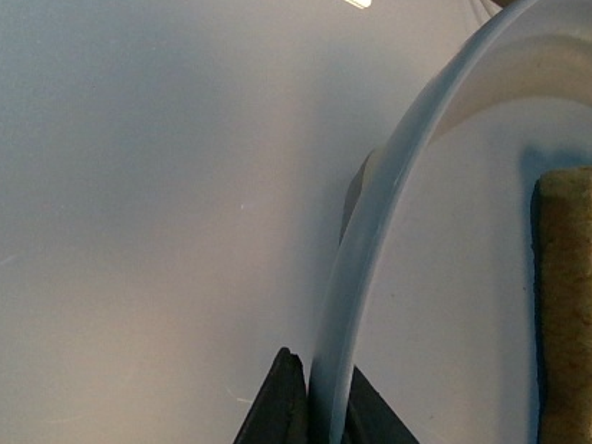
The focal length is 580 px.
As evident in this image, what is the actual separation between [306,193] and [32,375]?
251 mm

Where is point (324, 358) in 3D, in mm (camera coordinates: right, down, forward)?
(4, 21, 86)

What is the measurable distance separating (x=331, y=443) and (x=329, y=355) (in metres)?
0.013

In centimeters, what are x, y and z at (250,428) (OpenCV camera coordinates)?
(-0.6, 2.8, 7.7)

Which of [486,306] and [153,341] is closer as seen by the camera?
[486,306]

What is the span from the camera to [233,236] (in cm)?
43.2

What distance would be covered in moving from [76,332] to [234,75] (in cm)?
23.4

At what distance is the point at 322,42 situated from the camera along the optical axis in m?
0.522

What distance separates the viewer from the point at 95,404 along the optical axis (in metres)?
0.353

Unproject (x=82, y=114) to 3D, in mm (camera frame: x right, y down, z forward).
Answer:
(-145, -73, 382)

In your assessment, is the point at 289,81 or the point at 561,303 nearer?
the point at 561,303

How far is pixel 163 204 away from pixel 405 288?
307mm

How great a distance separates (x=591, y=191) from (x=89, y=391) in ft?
1.019

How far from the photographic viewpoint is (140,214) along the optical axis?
393 millimetres

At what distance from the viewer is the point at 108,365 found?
1.188ft

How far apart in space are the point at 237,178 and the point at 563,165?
310mm

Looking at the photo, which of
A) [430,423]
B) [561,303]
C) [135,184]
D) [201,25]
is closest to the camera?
[430,423]

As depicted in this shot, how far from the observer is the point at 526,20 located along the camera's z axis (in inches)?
4.92

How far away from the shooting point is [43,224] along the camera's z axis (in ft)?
1.160

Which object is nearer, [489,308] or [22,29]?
[489,308]

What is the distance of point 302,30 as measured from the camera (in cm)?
51.1

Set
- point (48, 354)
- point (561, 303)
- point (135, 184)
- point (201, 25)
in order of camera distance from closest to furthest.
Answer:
point (561, 303)
point (48, 354)
point (135, 184)
point (201, 25)

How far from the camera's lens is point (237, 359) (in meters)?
0.417
